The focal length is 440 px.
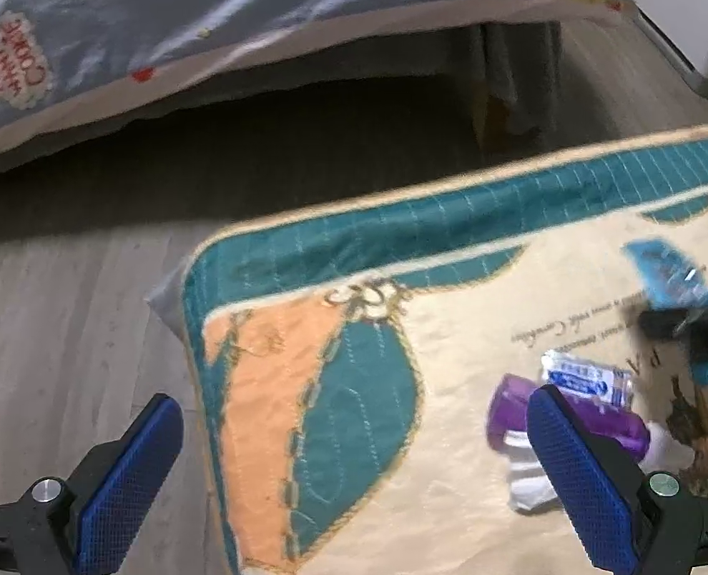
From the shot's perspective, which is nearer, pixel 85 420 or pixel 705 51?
pixel 85 420

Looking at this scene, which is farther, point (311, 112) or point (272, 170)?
point (311, 112)

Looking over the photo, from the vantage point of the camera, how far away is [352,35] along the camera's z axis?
0.414 m

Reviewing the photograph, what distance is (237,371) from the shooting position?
0.249 m

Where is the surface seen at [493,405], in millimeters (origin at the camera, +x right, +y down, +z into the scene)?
(70, 59, 208)

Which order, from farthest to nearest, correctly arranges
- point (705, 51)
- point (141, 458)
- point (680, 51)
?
point (680, 51) > point (705, 51) > point (141, 458)

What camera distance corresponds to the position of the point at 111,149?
752 mm

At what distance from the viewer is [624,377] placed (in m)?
0.213

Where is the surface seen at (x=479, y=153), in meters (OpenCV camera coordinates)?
(0.193, -0.206, 0.637)

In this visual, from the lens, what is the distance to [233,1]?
0.395 m

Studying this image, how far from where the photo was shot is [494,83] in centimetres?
47.7

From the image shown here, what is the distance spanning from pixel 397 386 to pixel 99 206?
668 millimetres

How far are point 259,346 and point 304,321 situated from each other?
0.101ft

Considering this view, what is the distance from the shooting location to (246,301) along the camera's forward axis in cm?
27.2

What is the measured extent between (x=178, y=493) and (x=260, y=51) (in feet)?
1.651

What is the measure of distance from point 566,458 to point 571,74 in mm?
889

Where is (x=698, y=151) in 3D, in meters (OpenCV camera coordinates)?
(0.318, -0.122, 0.299)

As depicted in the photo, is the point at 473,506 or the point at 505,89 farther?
the point at 505,89

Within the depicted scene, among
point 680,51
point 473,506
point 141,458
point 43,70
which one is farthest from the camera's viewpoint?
point 680,51

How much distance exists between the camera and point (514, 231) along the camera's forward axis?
28.0cm

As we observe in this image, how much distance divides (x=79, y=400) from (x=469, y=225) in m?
0.528

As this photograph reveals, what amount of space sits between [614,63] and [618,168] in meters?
0.713

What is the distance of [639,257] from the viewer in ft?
0.709
